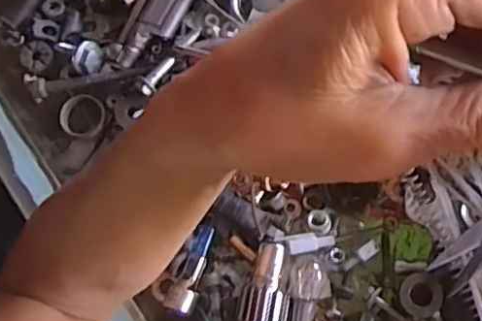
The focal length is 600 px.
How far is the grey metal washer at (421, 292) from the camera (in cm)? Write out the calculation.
Edges: (422, 272), (422, 318)
Real size: about 2.9 cm
Apparent size = 318 - 272 = 46 px
Distance = focal length * real size / apparent size = 600 * 2.9 / 46 = 37.8 cm
